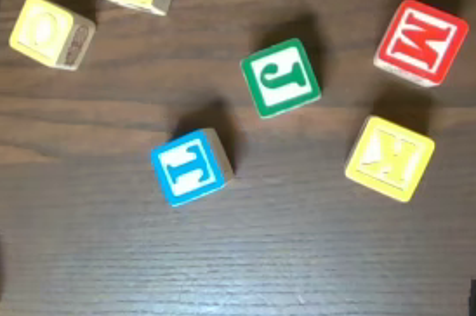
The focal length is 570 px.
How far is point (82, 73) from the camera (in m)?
0.32
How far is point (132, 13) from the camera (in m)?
0.32
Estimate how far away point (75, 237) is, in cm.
32.5
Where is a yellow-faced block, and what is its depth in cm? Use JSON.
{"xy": [393, 150], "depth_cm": 25.0}
